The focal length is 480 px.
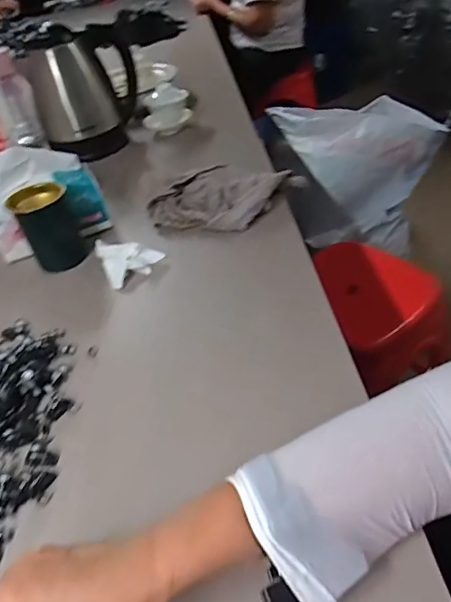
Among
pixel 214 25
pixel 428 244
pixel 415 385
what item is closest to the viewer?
pixel 415 385

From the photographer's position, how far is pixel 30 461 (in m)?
0.427

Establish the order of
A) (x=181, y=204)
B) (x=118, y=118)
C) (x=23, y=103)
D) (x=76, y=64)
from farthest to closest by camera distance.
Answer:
1. (x=23, y=103)
2. (x=118, y=118)
3. (x=76, y=64)
4. (x=181, y=204)

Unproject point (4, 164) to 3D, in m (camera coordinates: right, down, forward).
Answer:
(-0.301, -0.185, 0.671)

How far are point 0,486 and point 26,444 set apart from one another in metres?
0.051

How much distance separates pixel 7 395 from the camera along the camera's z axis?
1.523 ft

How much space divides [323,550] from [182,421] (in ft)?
0.982

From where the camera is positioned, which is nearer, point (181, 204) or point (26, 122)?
point (181, 204)

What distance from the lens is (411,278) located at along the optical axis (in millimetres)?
940

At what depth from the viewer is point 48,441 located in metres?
0.446

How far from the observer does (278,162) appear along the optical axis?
127.0 cm

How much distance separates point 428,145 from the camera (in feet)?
3.801

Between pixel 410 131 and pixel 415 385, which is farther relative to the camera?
pixel 410 131

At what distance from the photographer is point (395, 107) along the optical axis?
1201 mm

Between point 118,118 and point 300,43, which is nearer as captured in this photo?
point 118,118

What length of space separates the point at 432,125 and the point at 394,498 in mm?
1107

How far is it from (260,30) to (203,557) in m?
1.842

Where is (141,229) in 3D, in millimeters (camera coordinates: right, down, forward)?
(-136, -115, 786)

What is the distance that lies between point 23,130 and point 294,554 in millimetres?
1086

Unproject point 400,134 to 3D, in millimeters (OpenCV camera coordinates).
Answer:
(415, -392, 1133)

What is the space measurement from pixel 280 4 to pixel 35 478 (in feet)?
5.198

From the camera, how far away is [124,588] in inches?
10.77

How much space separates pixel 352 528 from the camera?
298mm
